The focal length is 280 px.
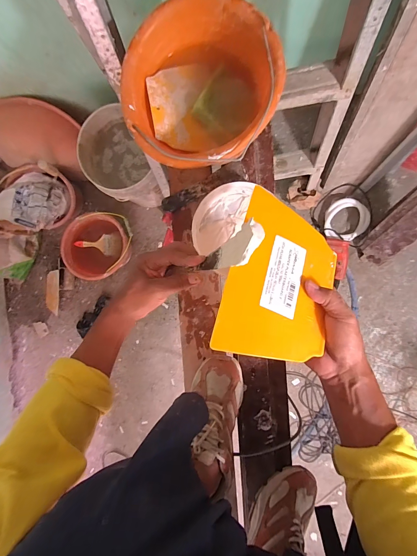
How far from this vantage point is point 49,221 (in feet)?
3.68

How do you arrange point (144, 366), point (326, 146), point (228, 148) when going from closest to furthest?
point (228, 148)
point (326, 146)
point (144, 366)

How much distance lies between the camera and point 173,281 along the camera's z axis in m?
0.40

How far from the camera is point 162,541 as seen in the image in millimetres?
193

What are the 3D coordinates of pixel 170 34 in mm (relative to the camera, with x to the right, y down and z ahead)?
(-63, -400, 461)

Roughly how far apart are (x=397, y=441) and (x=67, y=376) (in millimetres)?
402

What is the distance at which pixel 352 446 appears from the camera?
344mm

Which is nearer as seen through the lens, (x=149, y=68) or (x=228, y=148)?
(x=228, y=148)

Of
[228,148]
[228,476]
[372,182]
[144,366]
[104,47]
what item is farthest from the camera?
[144,366]

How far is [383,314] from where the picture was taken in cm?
122.7

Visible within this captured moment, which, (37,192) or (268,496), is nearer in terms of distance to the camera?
(268,496)

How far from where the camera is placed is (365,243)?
1.14 metres

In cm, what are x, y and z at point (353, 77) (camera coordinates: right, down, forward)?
(30.2, -41.8, 58.4)

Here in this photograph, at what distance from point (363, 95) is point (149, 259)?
75.5 cm

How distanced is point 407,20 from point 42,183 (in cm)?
131.0

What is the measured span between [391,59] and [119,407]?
1.61 m

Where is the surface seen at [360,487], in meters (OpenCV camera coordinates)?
(0.179, 0.246, 0.330)

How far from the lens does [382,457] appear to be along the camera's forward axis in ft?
1.02

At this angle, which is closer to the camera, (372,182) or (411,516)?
(411,516)

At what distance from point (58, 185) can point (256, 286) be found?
116.4cm

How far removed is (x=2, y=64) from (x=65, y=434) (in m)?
1.15

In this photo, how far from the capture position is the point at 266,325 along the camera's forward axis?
0.34 m

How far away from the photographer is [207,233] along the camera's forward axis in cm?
57.9
